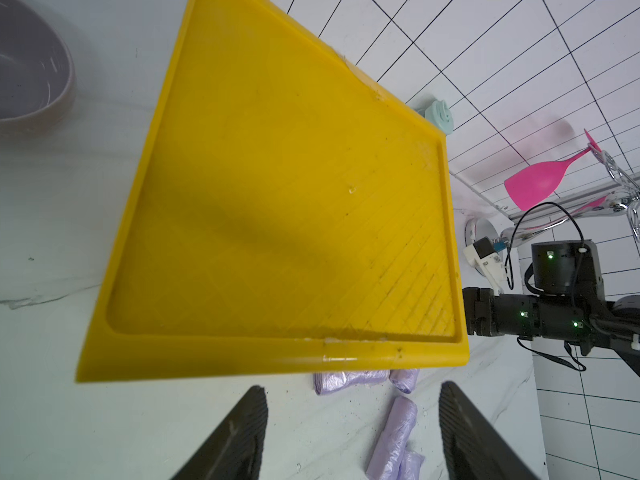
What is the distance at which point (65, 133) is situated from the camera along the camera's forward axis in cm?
28.4

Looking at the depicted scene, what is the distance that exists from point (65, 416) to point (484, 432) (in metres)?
0.31

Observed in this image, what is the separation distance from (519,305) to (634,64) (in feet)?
1.47

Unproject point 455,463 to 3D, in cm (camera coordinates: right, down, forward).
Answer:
(4.0, 6.1, 7.5)

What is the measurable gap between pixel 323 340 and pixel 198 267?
0.198 feet

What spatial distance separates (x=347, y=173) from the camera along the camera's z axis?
0.540 feet

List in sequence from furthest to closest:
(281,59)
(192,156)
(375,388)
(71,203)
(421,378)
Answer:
(421,378) → (375,388) → (71,203) → (281,59) → (192,156)

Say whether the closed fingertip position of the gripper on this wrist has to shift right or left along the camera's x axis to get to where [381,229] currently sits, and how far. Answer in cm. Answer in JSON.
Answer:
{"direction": "right", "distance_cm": 3.0}

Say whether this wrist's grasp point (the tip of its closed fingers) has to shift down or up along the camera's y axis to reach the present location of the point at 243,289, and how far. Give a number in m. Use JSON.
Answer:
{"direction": "up", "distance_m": 0.032}

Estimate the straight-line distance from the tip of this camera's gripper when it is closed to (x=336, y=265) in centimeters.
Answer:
6.2

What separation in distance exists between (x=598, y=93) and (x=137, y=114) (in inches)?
29.48

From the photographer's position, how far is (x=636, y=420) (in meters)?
0.52

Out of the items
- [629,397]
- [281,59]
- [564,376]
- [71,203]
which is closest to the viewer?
[281,59]

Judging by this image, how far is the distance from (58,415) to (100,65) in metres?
0.31

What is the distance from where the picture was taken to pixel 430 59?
18.26 inches

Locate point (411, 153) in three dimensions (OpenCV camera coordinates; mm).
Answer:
(73, -64, 207)

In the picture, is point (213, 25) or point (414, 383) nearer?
point (213, 25)

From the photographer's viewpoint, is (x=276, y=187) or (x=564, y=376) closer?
(x=276, y=187)

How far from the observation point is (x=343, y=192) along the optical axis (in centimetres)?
15.9

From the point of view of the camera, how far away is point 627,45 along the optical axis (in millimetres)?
385

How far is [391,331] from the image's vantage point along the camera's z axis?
152mm

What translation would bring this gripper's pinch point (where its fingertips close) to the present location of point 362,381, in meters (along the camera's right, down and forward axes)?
(0.049, 0.128, 0.265)

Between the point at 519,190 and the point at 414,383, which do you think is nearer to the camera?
the point at 414,383

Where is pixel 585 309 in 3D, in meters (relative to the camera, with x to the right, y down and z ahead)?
(0.335, 0.082, 0.305)

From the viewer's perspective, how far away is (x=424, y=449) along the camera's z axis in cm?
42.0

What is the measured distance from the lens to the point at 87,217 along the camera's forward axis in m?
0.28

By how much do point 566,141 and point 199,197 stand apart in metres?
0.78
